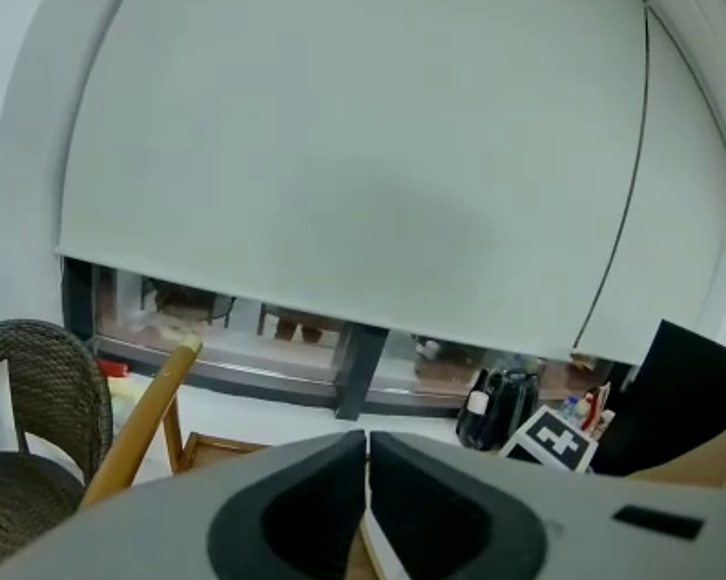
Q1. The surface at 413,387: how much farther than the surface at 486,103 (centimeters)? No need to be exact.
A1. 46

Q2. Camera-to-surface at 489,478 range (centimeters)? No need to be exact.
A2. 6

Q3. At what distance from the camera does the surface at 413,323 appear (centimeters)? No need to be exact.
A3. 75

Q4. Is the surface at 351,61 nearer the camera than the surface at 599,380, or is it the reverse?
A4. surface at 351,61

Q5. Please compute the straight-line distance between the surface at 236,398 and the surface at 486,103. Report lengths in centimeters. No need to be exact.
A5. 114

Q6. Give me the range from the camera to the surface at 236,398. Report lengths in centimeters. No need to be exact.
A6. 80

